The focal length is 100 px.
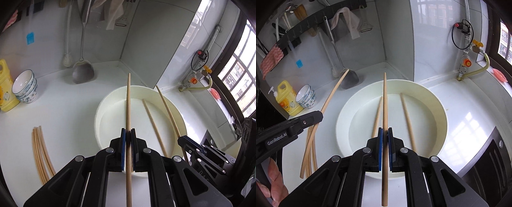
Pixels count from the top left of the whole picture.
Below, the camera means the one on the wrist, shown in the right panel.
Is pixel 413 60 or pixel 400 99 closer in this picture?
pixel 413 60

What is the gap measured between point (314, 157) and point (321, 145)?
0.058 metres

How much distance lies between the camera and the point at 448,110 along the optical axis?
301mm

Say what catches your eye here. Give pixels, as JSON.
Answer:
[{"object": "yellow detergent bottle", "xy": [287, 98]}]

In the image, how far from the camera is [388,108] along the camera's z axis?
0.319 meters

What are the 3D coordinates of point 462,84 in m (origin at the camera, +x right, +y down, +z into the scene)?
(0.392, -0.120, 0.369)

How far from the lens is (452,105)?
309mm

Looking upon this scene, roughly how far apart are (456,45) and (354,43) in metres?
0.454

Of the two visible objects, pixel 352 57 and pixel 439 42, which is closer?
pixel 439 42

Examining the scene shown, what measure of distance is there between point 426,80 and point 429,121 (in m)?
0.180

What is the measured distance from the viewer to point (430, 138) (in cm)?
23.6

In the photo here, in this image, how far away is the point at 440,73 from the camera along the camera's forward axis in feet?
1.200

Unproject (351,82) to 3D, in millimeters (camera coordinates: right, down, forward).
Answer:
(-158, -128, 442)

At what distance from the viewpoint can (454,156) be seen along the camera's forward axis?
0.204m

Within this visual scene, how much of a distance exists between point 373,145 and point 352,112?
0.801 ft

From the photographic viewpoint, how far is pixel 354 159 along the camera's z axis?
66 millimetres

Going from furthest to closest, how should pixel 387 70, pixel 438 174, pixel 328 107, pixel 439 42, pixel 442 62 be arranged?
pixel 387 70 > pixel 328 107 > pixel 442 62 > pixel 439 42 > pixel 438 174

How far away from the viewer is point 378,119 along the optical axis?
29.5cm
